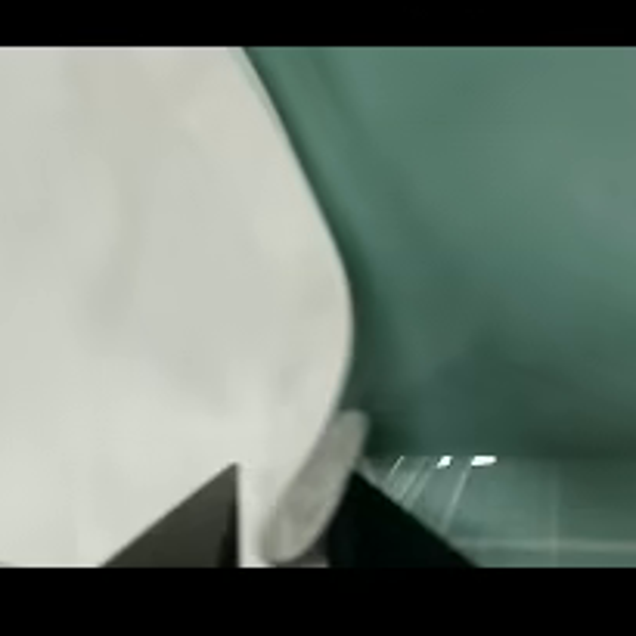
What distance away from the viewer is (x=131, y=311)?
0.610ft

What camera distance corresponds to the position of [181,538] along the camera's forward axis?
139 millimetres

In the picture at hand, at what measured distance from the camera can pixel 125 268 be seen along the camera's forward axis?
0.593 ft

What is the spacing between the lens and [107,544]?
224 millimetres

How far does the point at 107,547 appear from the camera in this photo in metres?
0.224
